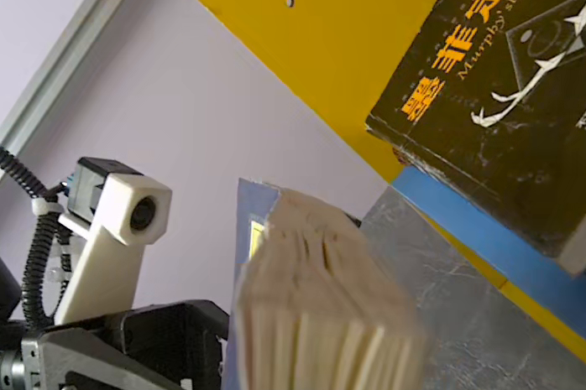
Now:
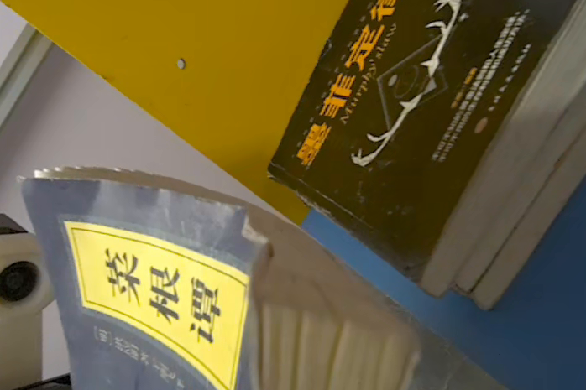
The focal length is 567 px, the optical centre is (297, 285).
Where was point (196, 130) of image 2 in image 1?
[298, 73]
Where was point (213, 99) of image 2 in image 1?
[319, 41]
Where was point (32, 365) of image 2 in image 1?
[127, 293]
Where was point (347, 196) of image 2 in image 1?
[466, 158]
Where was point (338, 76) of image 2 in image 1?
[456, 27]
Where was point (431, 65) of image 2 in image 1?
[577, 22]
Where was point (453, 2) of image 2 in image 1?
out of view
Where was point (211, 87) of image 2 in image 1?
[318, 28]
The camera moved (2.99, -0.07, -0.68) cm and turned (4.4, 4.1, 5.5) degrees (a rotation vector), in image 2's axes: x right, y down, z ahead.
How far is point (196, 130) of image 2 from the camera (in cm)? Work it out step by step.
In image 1: (298, 73)
Lens distortion: small, but non-square pixels can throw off triangulation
Depth by eye ≈ 37.3 cm
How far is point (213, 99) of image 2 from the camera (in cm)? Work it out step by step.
In image 1: (319, 41)
Lens distortion: small, but non-square pixels can throw off triangulation
Depth by eye ≈ 37.0 cm
